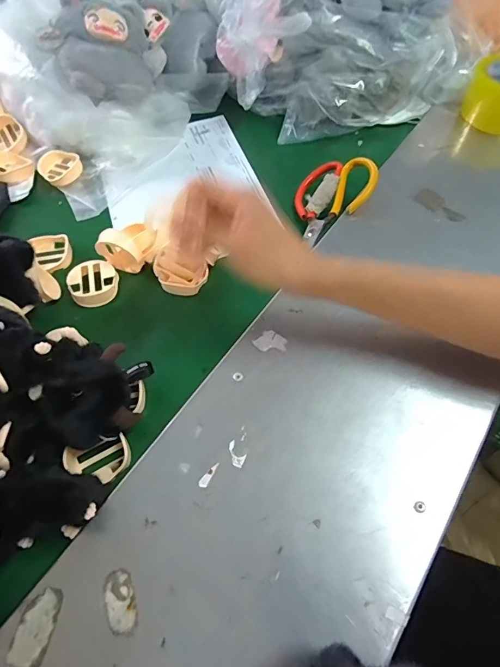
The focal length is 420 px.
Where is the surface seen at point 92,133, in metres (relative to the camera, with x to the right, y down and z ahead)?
(-0.217, -0.275, 0.582)

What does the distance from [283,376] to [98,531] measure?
20.7cm

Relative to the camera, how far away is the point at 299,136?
0.638 meters

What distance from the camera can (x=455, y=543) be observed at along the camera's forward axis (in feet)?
2.621

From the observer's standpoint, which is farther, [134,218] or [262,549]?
[134,218]

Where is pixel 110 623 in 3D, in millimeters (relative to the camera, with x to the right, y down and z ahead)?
(-102, 210, 307)

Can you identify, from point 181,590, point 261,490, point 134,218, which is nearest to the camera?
point 181,590

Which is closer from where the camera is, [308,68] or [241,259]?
[241,259]

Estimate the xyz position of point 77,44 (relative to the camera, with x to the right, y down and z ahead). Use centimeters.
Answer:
(-23.3, -38.8, 56.8)

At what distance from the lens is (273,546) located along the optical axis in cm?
33.3

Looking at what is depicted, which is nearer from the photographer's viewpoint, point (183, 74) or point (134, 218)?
point (134, 218)

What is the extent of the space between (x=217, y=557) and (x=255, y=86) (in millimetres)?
606

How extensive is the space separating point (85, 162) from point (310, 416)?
1.599 ft

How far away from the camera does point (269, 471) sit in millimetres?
363

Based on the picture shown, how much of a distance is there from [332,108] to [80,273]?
0.438 m

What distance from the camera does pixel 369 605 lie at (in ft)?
1.017

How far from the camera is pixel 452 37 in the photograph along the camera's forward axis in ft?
2.028

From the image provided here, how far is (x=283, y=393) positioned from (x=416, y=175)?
0.356 m

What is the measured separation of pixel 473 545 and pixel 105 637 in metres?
0.722

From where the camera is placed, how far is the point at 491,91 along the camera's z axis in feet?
1.884

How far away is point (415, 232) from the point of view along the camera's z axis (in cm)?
49.5

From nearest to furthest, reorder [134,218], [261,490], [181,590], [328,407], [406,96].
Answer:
[181,590] → [261,490] → [328,407] → [134,218] → [406,96]

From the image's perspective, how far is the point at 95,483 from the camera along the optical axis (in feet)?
1.209
